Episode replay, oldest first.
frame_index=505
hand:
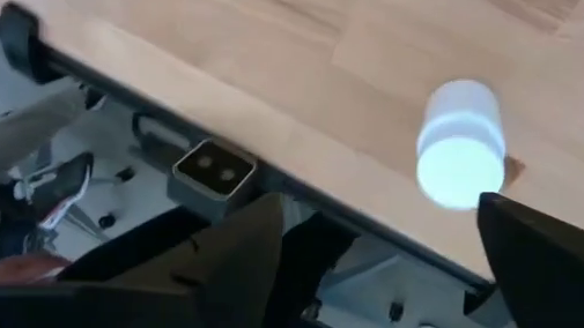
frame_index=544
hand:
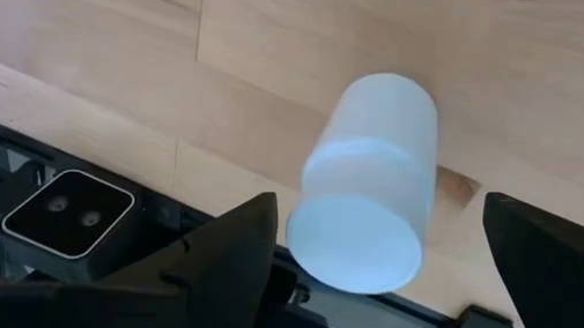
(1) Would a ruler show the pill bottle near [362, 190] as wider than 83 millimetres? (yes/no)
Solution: No.
